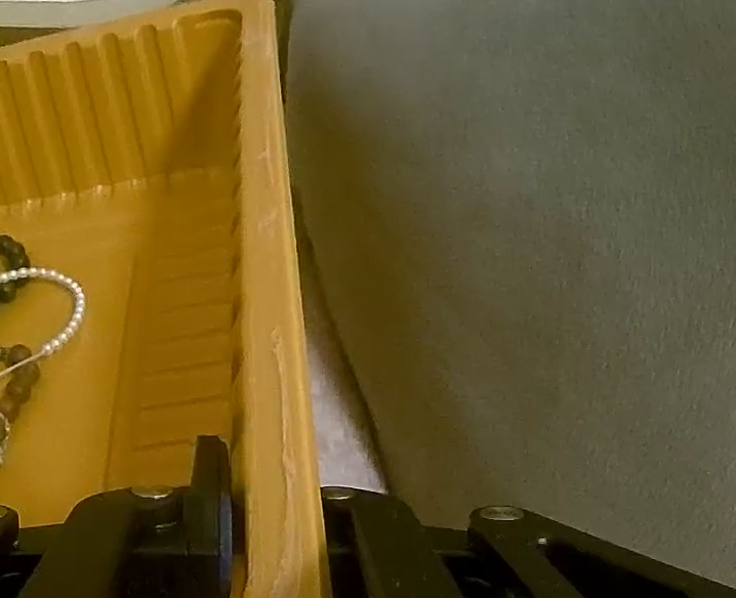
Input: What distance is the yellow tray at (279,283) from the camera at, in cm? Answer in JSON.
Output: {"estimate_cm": 13.5}
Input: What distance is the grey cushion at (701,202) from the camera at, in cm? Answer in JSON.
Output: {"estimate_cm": 18.1}
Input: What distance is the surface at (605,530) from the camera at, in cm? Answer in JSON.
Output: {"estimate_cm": 19.6}
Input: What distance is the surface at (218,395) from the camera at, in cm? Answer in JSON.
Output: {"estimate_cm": 19.3}
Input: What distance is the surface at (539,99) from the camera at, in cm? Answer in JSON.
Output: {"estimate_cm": 21.9}
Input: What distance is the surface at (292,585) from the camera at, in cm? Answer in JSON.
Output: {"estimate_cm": 9.0}
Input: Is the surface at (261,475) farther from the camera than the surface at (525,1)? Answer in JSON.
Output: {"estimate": false}
